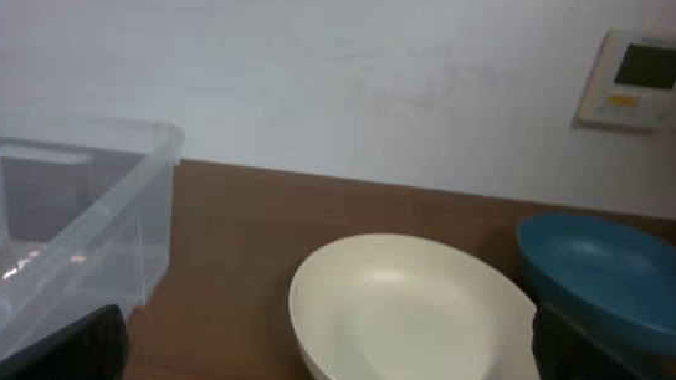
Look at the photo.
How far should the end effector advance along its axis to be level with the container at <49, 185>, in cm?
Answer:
~27.6 cm
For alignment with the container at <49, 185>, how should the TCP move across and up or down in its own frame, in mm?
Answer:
left 265 mm and down 94 mm
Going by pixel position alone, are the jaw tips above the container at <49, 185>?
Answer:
no
